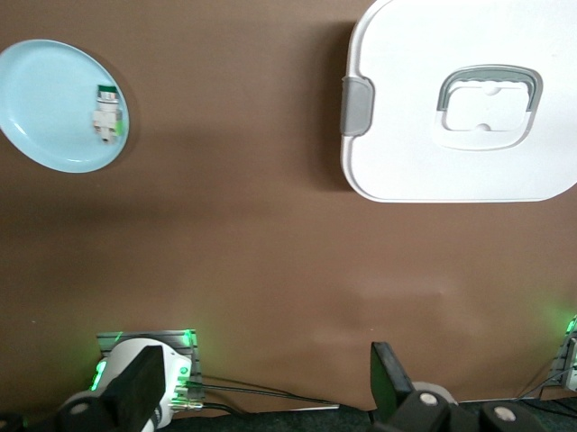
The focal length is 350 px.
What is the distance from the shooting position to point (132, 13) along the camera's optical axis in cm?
47.1

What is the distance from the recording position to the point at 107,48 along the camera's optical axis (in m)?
0.486

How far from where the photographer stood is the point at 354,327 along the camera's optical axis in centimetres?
73.5

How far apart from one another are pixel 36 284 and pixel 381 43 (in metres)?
0.700

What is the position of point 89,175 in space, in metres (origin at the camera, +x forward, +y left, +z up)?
(0.561, 0.326, 0.071)

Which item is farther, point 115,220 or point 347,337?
point 347,337

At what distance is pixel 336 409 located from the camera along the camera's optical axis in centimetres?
84.3

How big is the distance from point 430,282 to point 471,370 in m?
0.299

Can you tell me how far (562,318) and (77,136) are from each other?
1018mm

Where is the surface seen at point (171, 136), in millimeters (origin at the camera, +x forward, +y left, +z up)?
(544, 187, 131)

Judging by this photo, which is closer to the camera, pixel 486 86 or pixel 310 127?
pixel 486 86

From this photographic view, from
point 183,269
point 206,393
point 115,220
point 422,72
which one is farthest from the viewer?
point 206,393

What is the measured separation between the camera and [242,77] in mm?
516

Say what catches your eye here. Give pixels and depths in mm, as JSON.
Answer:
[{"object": "plate", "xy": [45, 99], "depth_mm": 506}]

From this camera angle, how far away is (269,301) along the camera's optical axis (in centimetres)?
69.1

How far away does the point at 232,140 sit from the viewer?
21.82 inches

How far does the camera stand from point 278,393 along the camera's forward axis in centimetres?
80.7

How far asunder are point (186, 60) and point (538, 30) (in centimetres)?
43.7
